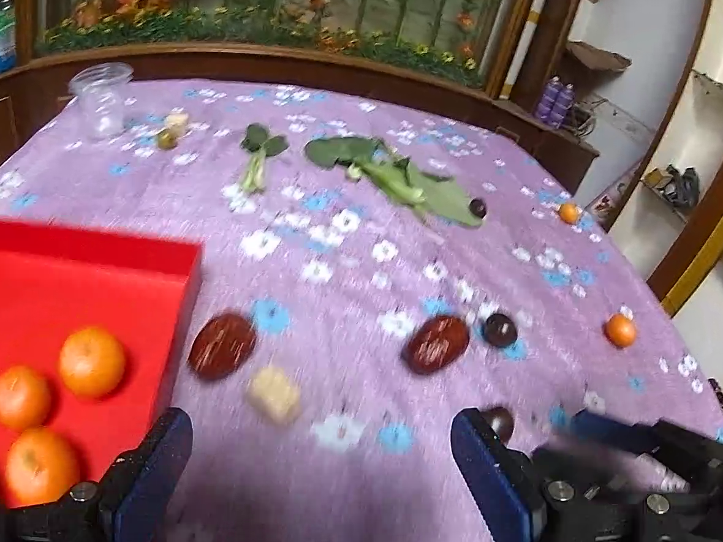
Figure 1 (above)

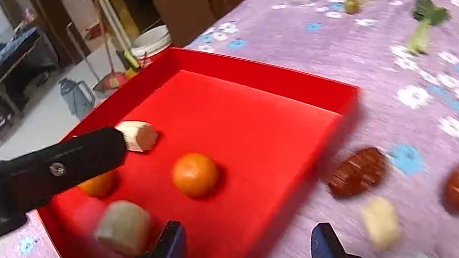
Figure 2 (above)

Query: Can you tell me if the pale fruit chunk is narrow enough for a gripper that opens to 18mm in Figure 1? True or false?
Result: false
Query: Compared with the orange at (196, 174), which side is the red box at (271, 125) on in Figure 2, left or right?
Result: right
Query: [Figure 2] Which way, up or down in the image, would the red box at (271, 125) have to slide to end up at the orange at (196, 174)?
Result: down
